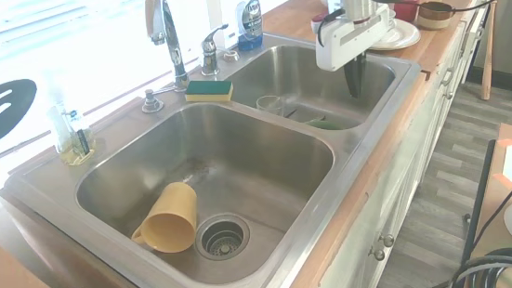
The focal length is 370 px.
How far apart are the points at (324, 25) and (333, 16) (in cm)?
2.5
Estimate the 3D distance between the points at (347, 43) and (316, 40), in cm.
6.4
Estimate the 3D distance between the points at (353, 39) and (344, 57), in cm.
3.9
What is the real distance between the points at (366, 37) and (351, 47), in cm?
5.1
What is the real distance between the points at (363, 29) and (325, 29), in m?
0.105
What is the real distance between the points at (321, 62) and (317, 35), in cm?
5.1
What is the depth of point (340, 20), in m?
0.652
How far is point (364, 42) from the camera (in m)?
0.707
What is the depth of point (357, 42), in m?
0.688
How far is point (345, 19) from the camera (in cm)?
65.3
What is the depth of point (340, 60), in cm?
66.3
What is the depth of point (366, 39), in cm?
70.9
